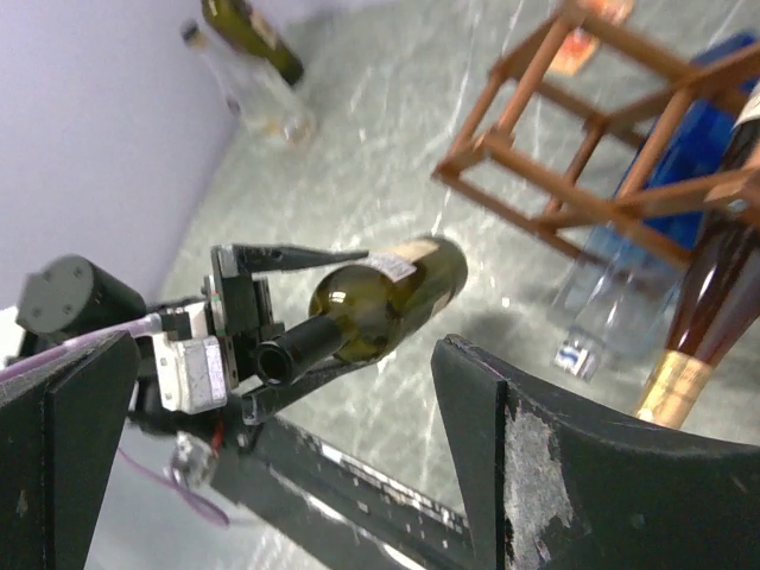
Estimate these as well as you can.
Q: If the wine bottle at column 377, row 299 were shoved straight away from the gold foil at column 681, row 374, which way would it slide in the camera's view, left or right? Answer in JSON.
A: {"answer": "left"}
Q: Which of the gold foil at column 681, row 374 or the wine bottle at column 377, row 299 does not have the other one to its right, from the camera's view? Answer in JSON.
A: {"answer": "the gold foil"}
